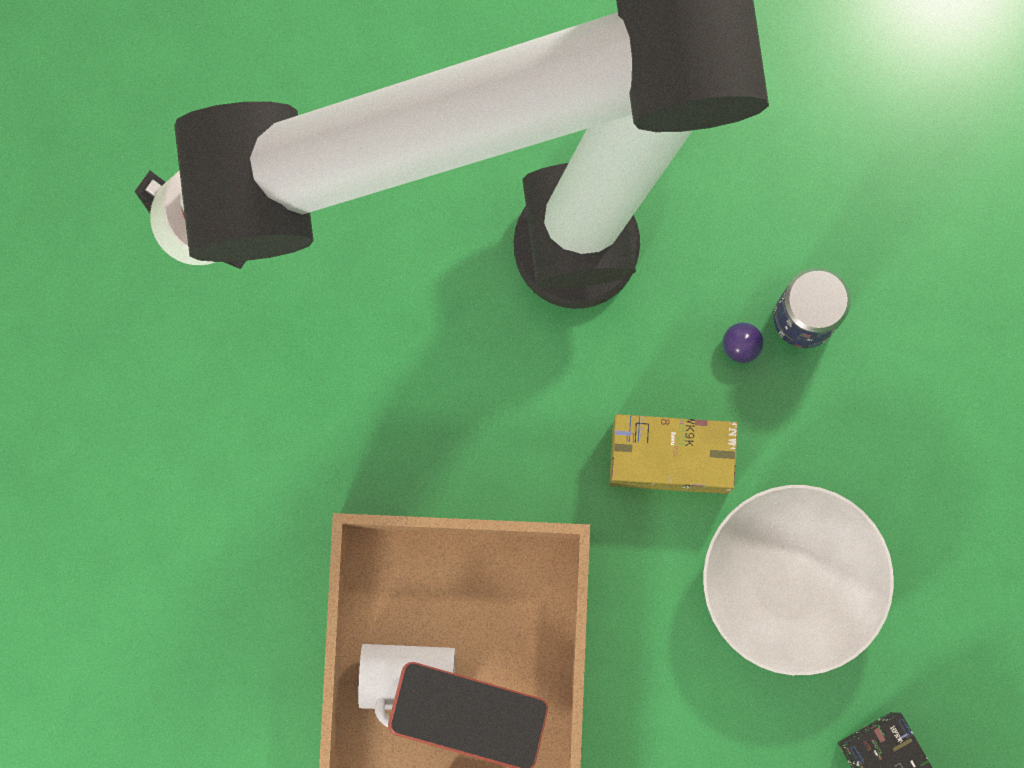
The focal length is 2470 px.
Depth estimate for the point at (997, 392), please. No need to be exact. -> 258 cm
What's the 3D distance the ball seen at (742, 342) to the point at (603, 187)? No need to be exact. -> 44 cm
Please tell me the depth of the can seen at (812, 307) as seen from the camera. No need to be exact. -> 247 cm
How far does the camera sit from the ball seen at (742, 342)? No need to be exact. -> 255 cm
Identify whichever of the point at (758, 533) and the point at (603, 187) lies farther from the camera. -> the point at (758, 533)
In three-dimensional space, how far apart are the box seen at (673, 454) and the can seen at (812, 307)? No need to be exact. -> 20 cm
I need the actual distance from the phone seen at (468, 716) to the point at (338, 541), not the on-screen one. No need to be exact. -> 22 cm
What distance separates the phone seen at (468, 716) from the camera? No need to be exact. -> 247 cm
